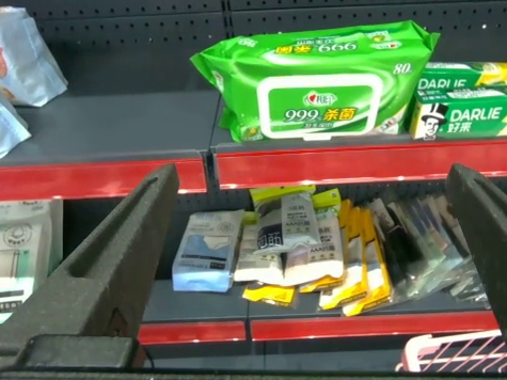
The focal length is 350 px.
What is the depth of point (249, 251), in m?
0.721
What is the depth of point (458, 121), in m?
0.358
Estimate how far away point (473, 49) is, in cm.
53.8
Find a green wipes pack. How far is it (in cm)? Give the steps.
Location: (317, 84)
Endpoints: (222, 93), (420, 76)
Size in the image = √((420 - 222)² + (93 - 76)²) = 199 px
Actual size ≈ 18.4 cm
Depth = focal length · actual size / size in the image = 350 · 18.4 / 199 = 32.4 cm
